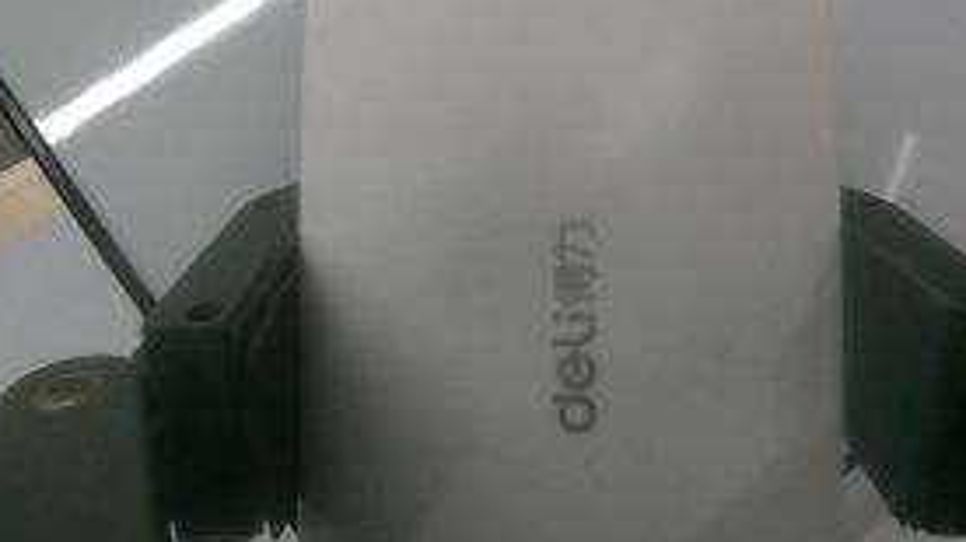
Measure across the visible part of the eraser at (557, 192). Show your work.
Real size ≈ 6.2 cm
Opposite edges: (302, 192), (838, 192)
Size in the image = 838 - 302 = 536 px
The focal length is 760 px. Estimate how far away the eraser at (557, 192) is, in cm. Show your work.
Distance from the camera = focal length * real size / size in the image = 760 * 6.2 / 536 = 8.8 cm
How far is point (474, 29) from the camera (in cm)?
8.8
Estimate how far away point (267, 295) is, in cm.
7.7
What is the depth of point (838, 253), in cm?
8.8
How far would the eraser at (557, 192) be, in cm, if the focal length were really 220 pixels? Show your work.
Distance from the camera = focal length * real size / size in the image = 220 * 6.2 / 536 = 2.5 cm
